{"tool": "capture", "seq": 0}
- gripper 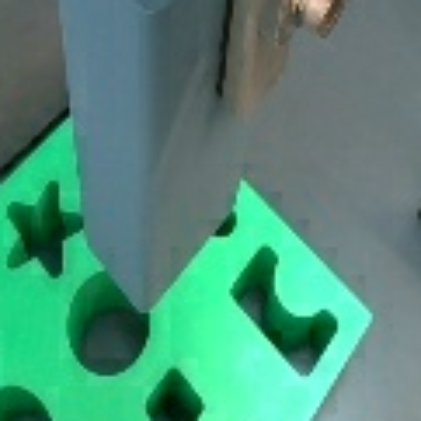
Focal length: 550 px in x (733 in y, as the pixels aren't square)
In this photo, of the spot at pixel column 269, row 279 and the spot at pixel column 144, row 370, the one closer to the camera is the spot at pixel column 144, row 370.
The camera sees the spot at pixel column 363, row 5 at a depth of fifty-three centimetres.
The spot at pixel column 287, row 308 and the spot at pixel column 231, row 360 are four centimetres apart.
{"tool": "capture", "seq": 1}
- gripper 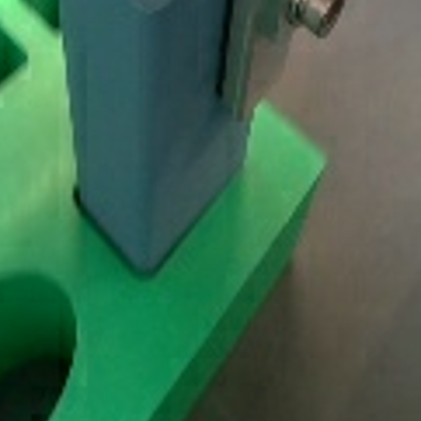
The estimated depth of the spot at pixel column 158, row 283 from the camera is sixteen centimetres.
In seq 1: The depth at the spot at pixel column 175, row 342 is fifteen centimetres.
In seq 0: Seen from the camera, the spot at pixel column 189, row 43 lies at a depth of twelve centimetres.
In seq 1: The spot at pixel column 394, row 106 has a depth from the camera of twenty-seven centimetres.
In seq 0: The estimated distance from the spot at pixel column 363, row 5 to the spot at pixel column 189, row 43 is forty-five centimetres.
